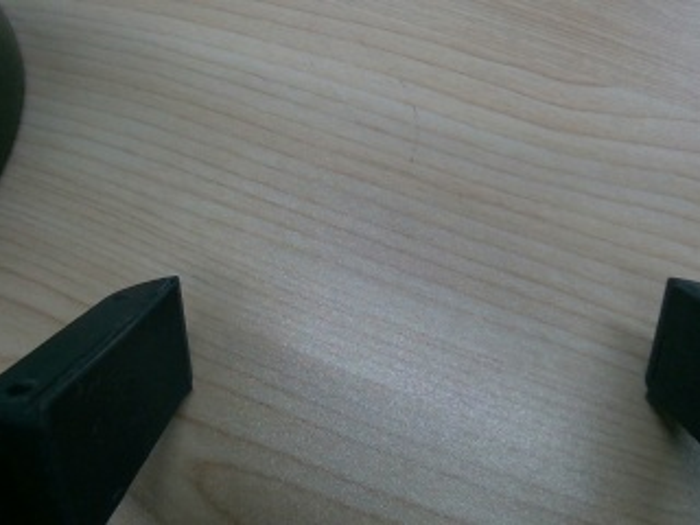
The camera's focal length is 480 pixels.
camera-to-point at (x=593, y=471) distance (centimeters) = 11.0
distance from camera to the point at (x=447, y=333) (centimeters) = 12.7
distance from the point at (x=318, y=318) to the point at (x=593, y=471) (centimeters) = 7.8
